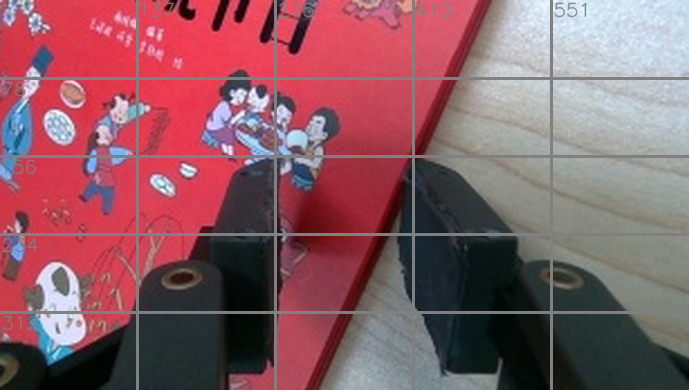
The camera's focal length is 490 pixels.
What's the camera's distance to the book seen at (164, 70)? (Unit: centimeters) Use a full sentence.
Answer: The range from the camera to the book seen at (164, 70) is 13.1 cm.
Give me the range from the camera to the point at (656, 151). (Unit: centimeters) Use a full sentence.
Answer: Along the camera's viewing axis, the point at (656, 151) is 9.2 cm out.
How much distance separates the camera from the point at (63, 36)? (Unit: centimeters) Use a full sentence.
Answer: In camera coordinates, the point at (63, 36) has a depth of 14.9 cm.
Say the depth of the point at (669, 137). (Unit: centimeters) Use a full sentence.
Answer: The point at (669, 137) appears at a camera distance of 9.1 cm.
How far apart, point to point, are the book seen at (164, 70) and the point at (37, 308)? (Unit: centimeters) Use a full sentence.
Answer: The distance from the book seen at (164, 70) to the point at (37, 308) is 10.6 cm.
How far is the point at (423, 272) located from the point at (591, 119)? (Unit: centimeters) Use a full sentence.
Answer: The actual distance between the point at (423, 272) and the point at (591, 119) is close to 4.5 cm.
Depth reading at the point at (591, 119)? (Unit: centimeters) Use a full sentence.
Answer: The point at (591, 119) appears at a camera distance of 9.6 cm.
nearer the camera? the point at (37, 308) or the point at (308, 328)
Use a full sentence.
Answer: Comparing the point at (37, 308) with the point at (308, 328), the nearer to the camera is the point at (308, 328).
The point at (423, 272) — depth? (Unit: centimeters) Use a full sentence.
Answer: The distance between the camera and the point at (423, 272) comes out to 8.5 cm.
